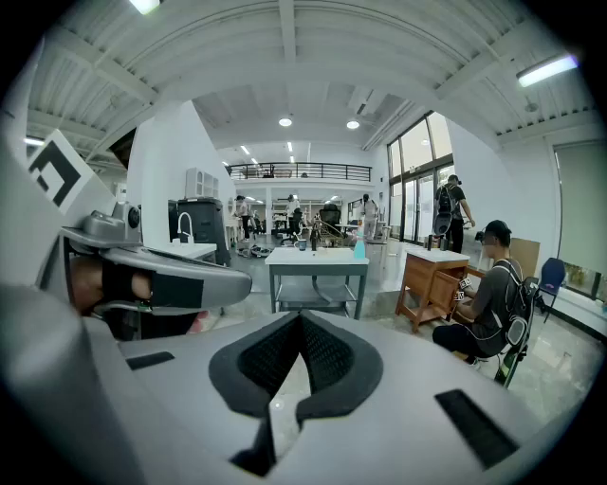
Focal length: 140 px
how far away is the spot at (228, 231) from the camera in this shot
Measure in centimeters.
361.0

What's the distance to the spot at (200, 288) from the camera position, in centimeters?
7.5

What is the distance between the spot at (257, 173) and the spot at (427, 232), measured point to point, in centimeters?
754.8

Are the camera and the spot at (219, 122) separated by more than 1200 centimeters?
No.

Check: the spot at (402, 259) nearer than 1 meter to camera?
No.

